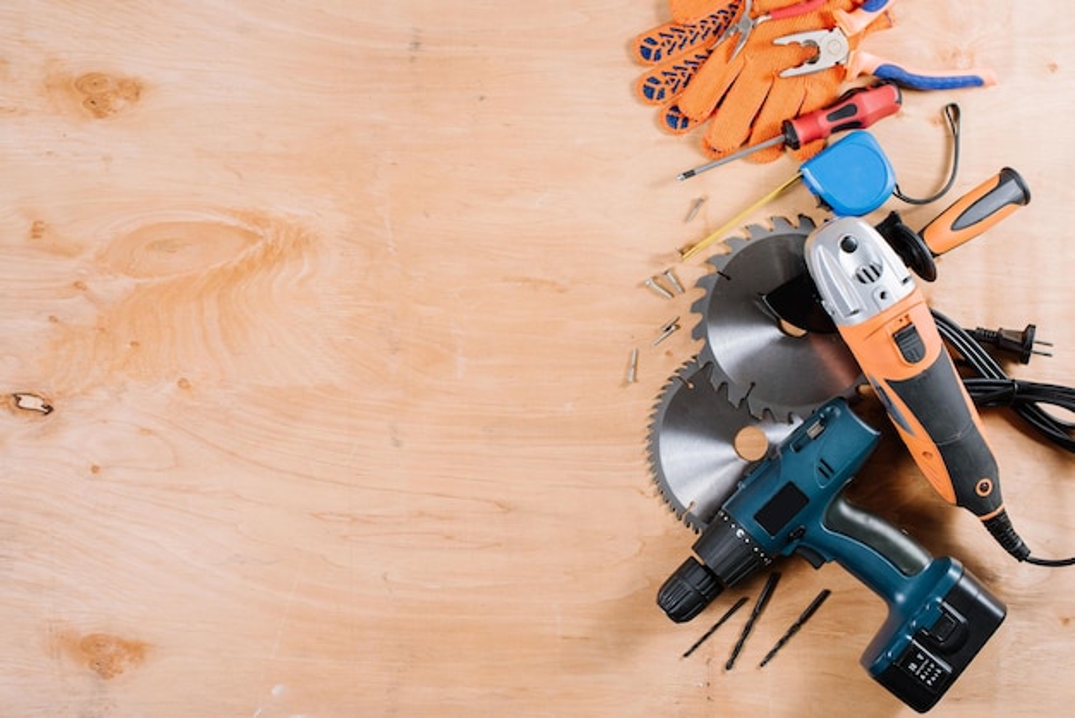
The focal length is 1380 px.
the screwdriver @ (823, 122) distance to camera: 100.6 cm
the point at (452, 115) depth estimate: 104.5 cm
depth of the pliers @ (871, 64): 100.9 cm
the drill battery pack @ (935, 641) distance to camera: 95.8 cm
estimated depth of the orange and black tool @ (907, 365): 93.4 cm
the point at (868, 19) distance from viewpoint: 100.0 cm
the point at (632, 184) camera distance: 103.9 cm
